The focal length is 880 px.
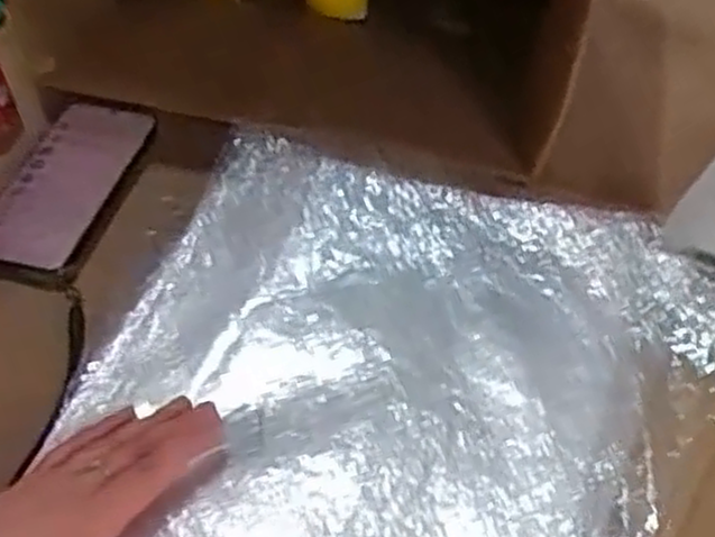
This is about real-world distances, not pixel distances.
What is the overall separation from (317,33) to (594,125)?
26.1cm

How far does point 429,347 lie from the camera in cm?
56.0

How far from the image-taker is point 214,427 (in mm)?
521

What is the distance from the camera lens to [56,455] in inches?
19.75

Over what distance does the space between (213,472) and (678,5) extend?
0.622 meters

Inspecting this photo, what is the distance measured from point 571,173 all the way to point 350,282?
0.215 m

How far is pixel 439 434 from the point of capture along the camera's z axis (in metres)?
0.518

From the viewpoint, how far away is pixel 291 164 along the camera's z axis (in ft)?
2.074

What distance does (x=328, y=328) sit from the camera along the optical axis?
22.47 inches

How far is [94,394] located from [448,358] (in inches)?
8.47

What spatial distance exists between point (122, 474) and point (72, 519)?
33 mm

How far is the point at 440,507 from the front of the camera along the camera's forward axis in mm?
489

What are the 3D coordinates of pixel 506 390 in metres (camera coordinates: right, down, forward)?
(0.095, 0.077, 0.538)

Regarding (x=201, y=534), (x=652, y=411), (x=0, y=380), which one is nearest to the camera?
(x=201, y=534)

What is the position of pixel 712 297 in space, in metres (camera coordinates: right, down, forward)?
(0.238, 0.020, 0.563)

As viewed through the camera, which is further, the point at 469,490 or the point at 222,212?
the point at 222,212

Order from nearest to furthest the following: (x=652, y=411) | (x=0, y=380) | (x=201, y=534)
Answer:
(x=201, y=534), (x=652, y=411), (x=0, y=380)

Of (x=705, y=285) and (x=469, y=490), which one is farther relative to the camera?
(x=705, y=285)

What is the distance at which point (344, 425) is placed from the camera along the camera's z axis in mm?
525

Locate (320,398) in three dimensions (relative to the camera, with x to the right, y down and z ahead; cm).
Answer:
(-2.1, 8.0, 53.9)

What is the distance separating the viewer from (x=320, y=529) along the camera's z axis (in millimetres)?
479

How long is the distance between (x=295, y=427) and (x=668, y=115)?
17.40 inches

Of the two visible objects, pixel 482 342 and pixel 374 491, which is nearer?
pixel 374 491
